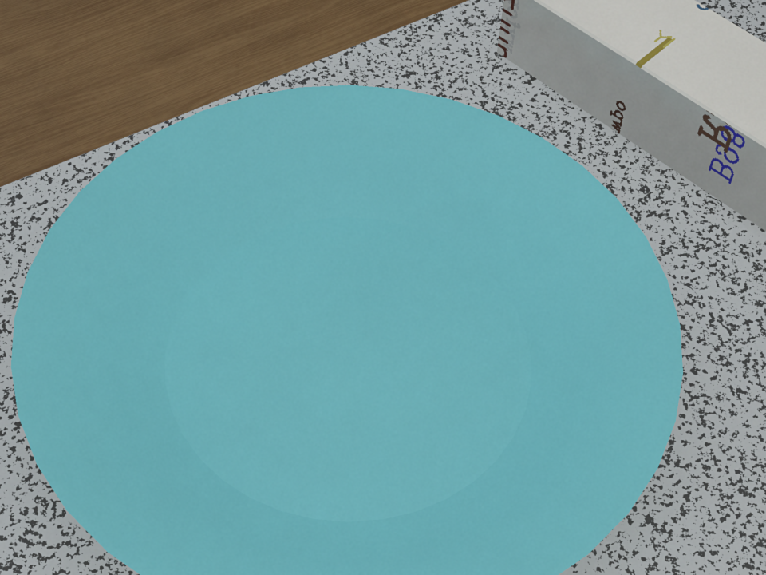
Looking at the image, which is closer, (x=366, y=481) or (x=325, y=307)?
(x=366, y=481)

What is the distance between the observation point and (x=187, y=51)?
60.98 inches

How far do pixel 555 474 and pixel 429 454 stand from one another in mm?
39

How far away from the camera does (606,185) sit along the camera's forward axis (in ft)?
1.63

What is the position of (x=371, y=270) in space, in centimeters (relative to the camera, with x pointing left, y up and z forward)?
(0.4, 0.6, 46.6)

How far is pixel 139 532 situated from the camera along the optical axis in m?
0.39

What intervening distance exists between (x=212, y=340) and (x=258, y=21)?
46.46 inches

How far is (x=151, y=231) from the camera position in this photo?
1.515 ft

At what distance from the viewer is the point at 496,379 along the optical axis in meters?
0.44

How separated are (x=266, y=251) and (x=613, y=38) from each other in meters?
0.14

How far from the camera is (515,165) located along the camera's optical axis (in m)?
0.48

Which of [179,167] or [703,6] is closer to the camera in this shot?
[179,167]

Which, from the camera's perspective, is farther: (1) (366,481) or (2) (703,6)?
(2) (703,6)

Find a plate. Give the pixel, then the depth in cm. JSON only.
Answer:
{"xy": [346, 345], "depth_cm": 44.8}

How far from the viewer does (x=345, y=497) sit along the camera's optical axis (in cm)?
41.5

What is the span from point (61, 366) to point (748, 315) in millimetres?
221

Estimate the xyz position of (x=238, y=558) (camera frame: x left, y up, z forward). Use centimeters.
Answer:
(4.0, -7.5, 39.1)

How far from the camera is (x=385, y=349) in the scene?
0.45 metres
